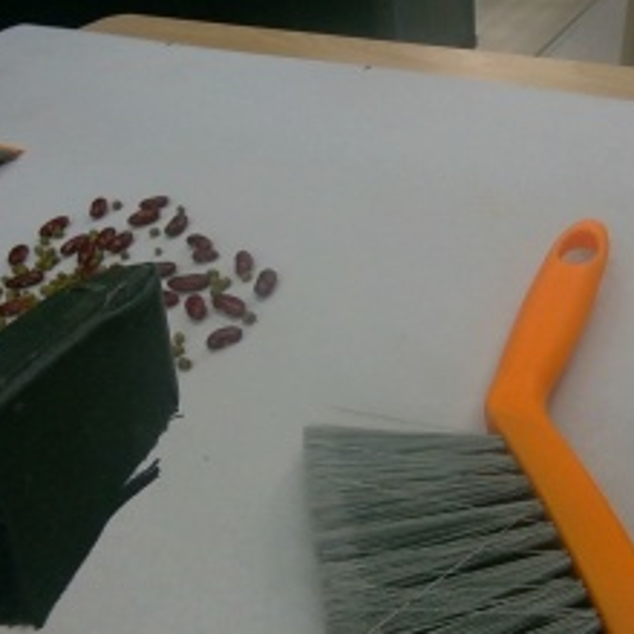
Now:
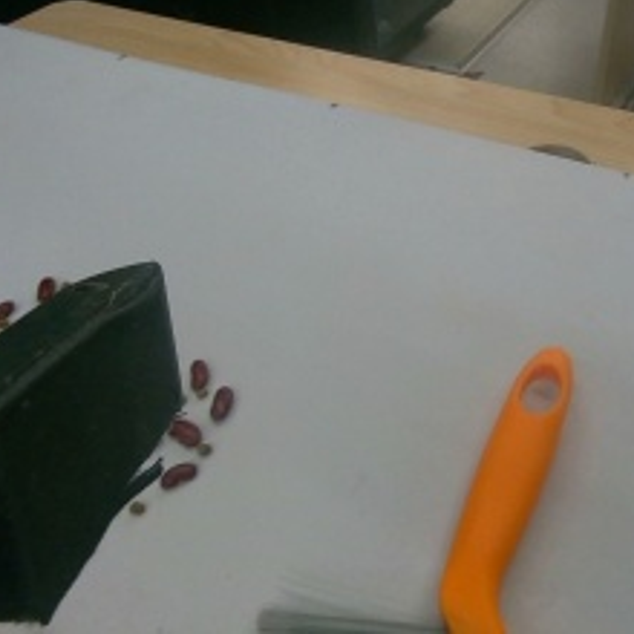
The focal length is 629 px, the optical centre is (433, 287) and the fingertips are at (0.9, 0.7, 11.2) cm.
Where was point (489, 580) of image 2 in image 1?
[538, 390]
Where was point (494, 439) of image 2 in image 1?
[534, 286]
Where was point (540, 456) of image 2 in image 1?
[582, 297]
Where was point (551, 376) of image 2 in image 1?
[588, 239]
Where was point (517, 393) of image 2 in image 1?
[555, 253]
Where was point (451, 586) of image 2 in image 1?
[498, 395]
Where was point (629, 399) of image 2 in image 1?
out of view
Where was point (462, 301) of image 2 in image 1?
[496, 196]
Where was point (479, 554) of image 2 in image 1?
[528, 367]
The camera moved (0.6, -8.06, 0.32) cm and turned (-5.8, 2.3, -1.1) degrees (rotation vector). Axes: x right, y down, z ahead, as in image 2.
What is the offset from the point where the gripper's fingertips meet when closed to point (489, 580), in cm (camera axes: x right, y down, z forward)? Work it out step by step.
Same point in image 1: (538, 390)
Lens distortion: small
Corrected for the turn = (538, 390) rotated by (5.8, -2.3, 1.1) degrees = (510, 327)
Disparity in y = 327 − 580 = -253 px
Pixels from centre = 327 − 287 = 40 px
Depth = (focal length × move down − pixels from centre × move ahead) ÷ disparity = (629 × (-8.06) − 40 × 0.32) ÷ (-253) = (-5069.74 − 12.8) ÷ (-253) = -5082.54 ÷ (-253) = 20.1 cm
Right of the camera = (x − centre x) × depth ÷ focal length = (489 − 433) × 20.1 ÷ 629 = 1.8 cm
Down from the camera = (y − centre y) × depth ÷ focal length = (580 − 287) × 20.1 ÷ 629 = 9.4 cm
From the fingertips = (right, down, depth) − fingertips = (1.8, 9.4, 20.1) − (0.9, 0.7, 11.2) = (0.9, 8.7, 8.9) cm
If I closed now, would that point be between the fingertips? no
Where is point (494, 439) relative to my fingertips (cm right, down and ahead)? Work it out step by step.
Same point in image 1: (534, 286)
Lens distortion: small
Corrected for the turn = (534, 286) rotated by (5.8, -2.3, 1.1) degrees = (509, 224)
Disparity in y = 224 − 439 = -215 px
Pixels from centre = 224 − 287 = -63 px
Depth = (focal length × move down − pixels from centre × move ahead) ÷ disparity = (629 × (-8.06) − (-63) × 0.32) ÷ (-215) = (-5069.74 − (-20.16)) ÷ (-215) = -5049.58 ÷ (-215) = 23.5 cm
Right of the camera = (x − centre x) × depth ÷ focal length = (494 − 433) × 23.5 ÷ 629 = 2.3 cm
Down from the camera = (y − centre y) × depth ÷ focal length = (439 − 287) × 23.5 ÷ 629 = 5.7 cm
From the fingertips = (right, down, depth) − fingertips = (2.3, 5.7, 23.5) − (0.9, 0.7, 11.2) = (1.4, 5.0, 12.3) cm
If I closed now, would that point be between the fingertips? no
